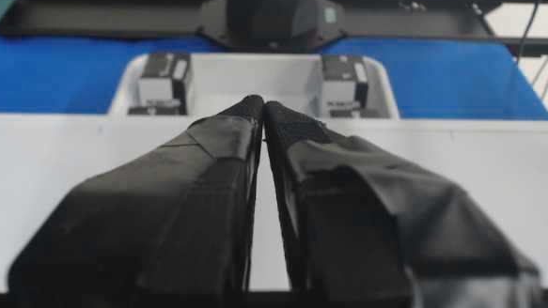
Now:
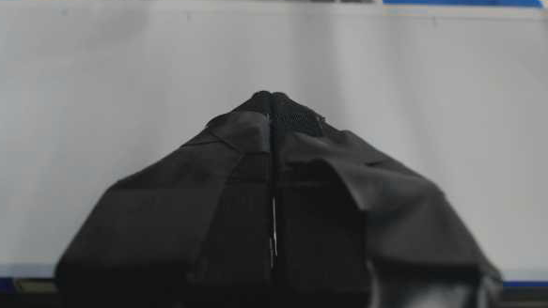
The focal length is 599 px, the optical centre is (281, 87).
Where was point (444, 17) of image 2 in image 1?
[459, 130]
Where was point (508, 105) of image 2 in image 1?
[529, 211]
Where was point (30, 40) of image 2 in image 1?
[66, 154]
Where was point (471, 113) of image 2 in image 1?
[493, 218]
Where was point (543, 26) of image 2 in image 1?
out of view
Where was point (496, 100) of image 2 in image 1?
[517, 206]
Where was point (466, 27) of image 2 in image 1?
[482, 139]
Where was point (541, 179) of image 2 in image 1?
out of view
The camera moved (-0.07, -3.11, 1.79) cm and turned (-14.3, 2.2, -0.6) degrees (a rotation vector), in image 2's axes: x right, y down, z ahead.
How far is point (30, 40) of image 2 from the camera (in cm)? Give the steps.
In image 1: (66, 154)
Lens distortion: small
Corrected for the turn = (66, 154) rotated by (14.3, -2.2, 0.6) degrees = (39, 1)
Disparity in y = 1 - 40 = -39 px
Pixels from centre = 1 - 87 = -86 px
Depth = (focal length * move down - pixels from centre * move ahead) / disparity = (599 * (-3.11) - (-86) * 1.79) / (-39) = (-1862.89 - (-153.94)) / (-39) = -1708.95 / (-39) = 43.8 cm
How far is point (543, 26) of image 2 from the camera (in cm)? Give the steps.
In image 1: out of view, so can't triangulate
Estimated depth ≈ 48.6 cm
